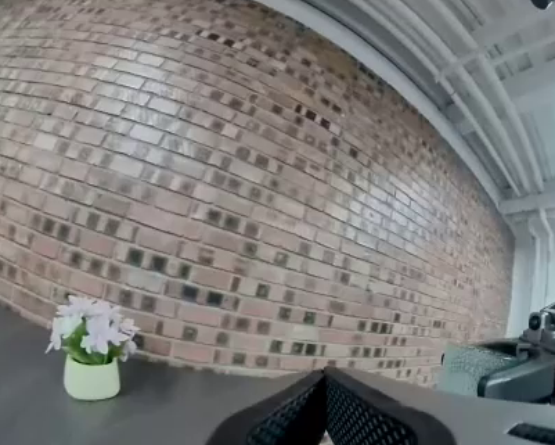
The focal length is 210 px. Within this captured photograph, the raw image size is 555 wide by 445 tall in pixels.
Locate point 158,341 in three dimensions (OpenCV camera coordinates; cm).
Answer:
(-37.2, 33.2, 54.5)

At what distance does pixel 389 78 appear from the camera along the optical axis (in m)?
1.087

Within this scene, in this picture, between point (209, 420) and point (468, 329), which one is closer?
point (209, 420)

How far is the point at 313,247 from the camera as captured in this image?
0.745m

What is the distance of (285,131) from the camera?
79.5 cm

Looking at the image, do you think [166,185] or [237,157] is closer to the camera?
[166,185]

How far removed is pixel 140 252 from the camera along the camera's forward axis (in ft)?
1.914

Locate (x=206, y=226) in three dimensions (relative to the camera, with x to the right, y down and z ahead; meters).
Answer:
(-0.216, 0.009, 0.654)

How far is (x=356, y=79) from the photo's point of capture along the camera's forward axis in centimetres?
98.4

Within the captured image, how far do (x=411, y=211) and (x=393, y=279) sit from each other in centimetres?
38.6

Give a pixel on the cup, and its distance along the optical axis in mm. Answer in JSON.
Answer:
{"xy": [482, 368], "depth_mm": 91}

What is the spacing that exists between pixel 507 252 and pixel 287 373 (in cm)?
277.9

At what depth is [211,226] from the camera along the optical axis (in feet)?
2.158

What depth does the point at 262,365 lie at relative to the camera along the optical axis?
613 mm

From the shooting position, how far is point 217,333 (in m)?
0.600

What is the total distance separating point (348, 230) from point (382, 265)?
242 mm

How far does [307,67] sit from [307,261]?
88.3 cm

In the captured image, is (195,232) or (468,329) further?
(468,329)
